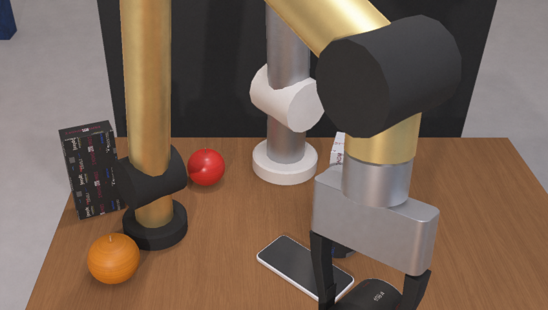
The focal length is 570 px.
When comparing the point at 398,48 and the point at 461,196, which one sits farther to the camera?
the point at 461,196

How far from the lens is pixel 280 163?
1.13m

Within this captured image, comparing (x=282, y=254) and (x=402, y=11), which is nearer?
(x=282, y=254)

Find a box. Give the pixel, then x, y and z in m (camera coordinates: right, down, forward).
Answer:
(92, 168), at (-0.314, 0.023, 0.979)

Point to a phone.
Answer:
[299,267]

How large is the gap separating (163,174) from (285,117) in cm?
25.2

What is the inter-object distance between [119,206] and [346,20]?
702 millimetres

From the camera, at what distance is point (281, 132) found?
108.9 cm

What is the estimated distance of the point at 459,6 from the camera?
4.556 feet

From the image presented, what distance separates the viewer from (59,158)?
2.22m

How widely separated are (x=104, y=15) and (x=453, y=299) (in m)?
1.00

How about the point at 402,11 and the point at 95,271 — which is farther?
the point at 402,11

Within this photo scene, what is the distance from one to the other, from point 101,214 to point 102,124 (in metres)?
0.18

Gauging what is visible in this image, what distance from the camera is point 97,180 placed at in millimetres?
997

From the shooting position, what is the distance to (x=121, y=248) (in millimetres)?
874

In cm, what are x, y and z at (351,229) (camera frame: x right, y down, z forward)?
(7.5, 7.2, 54.8)

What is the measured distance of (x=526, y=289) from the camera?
0.93 meters

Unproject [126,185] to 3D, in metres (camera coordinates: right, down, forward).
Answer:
(-0.236, 0.049, 0.908)

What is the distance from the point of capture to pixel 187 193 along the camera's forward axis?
43.31 inches
